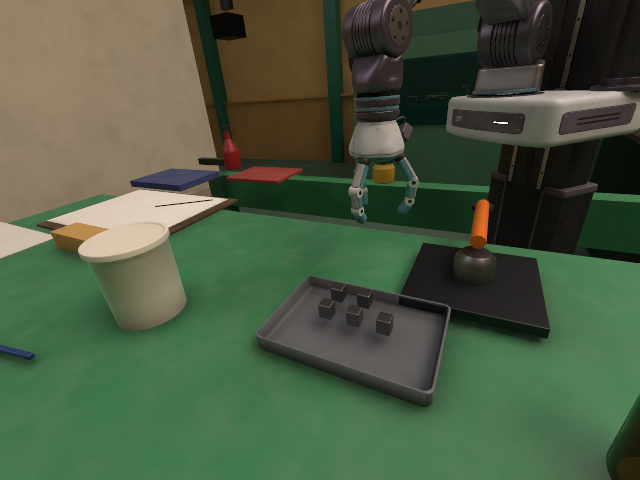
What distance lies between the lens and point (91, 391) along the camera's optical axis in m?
0.370

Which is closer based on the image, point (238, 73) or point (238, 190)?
point (238, 190)

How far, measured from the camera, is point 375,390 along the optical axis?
0.340m

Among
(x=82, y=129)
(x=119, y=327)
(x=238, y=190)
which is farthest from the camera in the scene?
(x=82, y=129)

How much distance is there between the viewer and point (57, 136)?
160.6 cm

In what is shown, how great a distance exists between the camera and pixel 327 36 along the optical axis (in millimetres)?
4346

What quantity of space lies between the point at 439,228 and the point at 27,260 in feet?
3.957

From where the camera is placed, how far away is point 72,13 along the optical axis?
159.1 cm

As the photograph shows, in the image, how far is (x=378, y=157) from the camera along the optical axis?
0.416m

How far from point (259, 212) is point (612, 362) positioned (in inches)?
123.64

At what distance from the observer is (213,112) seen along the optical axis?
591.1 centimetres

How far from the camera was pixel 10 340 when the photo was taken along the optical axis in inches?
18.27

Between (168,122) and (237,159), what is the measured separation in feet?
3.723

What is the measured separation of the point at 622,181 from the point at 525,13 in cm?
182.7

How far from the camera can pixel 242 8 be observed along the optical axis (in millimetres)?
4888

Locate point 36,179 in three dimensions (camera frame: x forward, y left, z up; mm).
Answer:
(1555, 1406, 300)

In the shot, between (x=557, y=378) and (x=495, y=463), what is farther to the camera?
(x=557, y=378)

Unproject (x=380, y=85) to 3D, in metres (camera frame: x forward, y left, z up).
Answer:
(0.381, -0.073, 0.188)

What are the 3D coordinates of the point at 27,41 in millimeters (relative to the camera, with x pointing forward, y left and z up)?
(1455, 1357, 921)

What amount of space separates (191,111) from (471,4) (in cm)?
230.6

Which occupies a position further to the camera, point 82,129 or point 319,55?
point 319,55

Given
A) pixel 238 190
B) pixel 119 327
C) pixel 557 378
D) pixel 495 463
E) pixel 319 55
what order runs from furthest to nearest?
1. pixel 319 55
2. pixel 238 190
3. pixel 119 327
4. pixel 557 378
5. pixel 495 463

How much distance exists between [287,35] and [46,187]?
433.7cm
